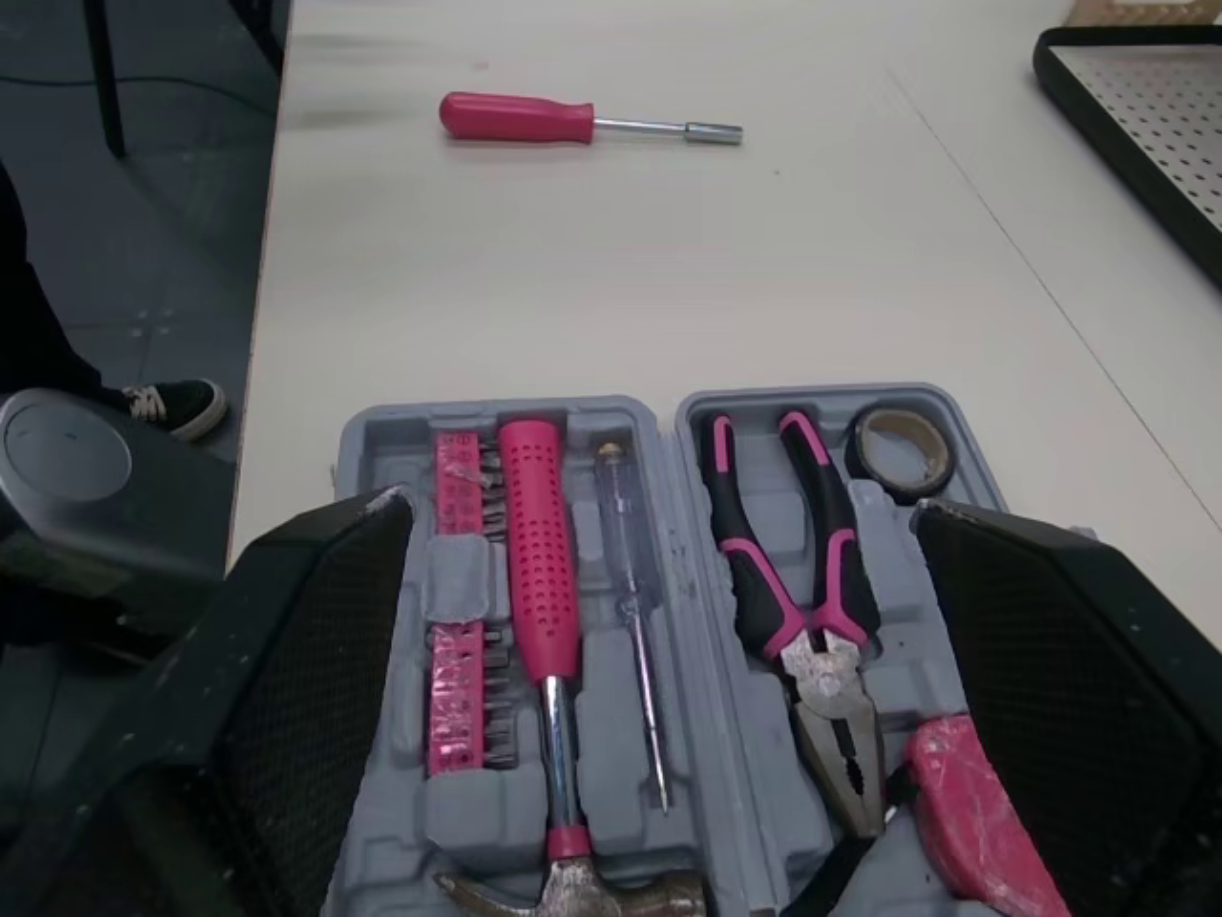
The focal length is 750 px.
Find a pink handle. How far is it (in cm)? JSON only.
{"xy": [472, 115], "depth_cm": 41.3}
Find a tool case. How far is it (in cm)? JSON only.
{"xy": [749, 822], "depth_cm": 21.3}
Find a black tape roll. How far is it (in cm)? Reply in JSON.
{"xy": [909, 425], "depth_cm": 30.6}
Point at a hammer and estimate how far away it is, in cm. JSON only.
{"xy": [541, 553], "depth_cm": 25.4}
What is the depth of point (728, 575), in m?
0.257
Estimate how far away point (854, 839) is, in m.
0.216
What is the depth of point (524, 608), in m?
0.243
